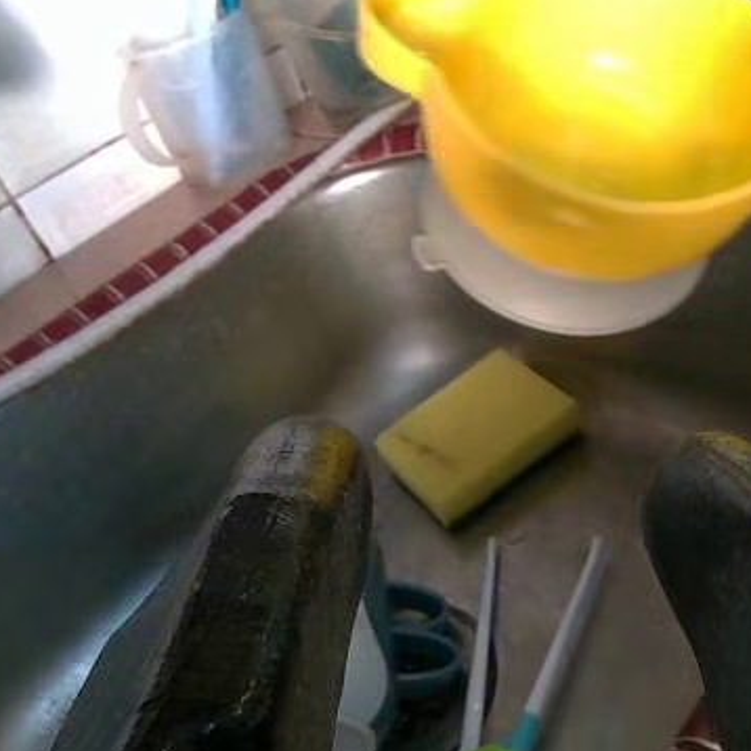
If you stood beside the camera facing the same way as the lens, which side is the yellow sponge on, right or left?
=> Right.
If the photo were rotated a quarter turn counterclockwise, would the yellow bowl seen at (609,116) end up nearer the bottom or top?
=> Top.
